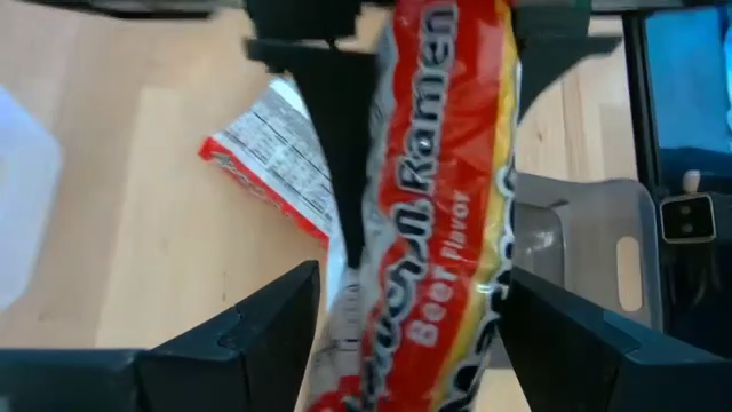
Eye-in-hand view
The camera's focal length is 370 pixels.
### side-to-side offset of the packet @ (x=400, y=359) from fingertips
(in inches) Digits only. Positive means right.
-0.1

